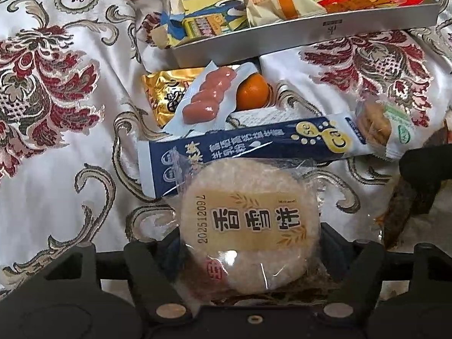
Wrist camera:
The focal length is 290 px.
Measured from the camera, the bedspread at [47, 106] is 0.184 meters away.
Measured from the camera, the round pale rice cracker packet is 0.120 meters away.
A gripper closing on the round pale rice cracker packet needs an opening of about 0.067 meters.
